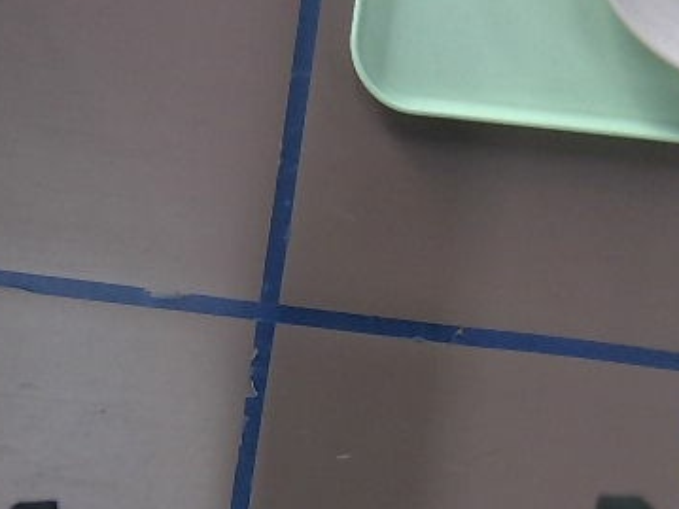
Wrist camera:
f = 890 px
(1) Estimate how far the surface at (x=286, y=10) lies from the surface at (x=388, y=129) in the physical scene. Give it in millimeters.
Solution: 76
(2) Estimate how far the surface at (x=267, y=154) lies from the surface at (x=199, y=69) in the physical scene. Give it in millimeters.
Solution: 53
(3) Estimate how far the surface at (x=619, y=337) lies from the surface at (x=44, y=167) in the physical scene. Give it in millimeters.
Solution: 306
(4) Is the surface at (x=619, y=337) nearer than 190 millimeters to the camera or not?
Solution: nope
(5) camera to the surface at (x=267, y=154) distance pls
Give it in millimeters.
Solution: 442
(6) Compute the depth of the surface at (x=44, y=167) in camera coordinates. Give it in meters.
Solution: 0.433
